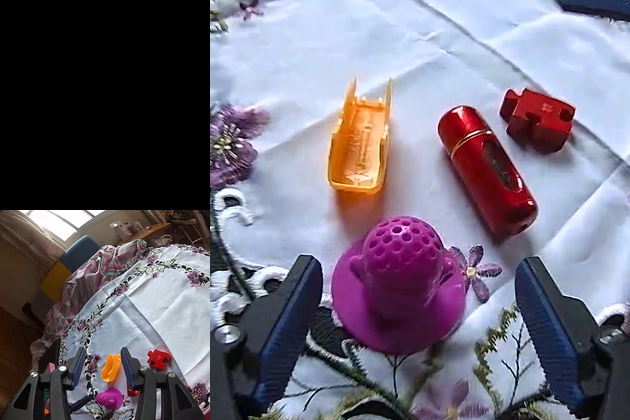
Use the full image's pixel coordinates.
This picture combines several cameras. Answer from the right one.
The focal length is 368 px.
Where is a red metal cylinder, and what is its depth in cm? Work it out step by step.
Location: (488, 168)
Endpoints: (461, 185), (509, 157)
Apparent size = sqrt((509 - 461)^2 + (185 - 157)^2) = 56 px
True size: about 2.7 cm
Distance = focal length * true size / apparent size = 368 * 2.7 / 56 = 17.7 cm
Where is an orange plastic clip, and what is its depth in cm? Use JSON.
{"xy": [360, 142], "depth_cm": 18.3}
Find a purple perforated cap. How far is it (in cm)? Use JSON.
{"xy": [398, 293], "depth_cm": 11.8}
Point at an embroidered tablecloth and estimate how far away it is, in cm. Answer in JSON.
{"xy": [469, 26], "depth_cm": 28.5}
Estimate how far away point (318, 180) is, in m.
0.181
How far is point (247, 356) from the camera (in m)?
0.069
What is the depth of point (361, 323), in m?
0.137
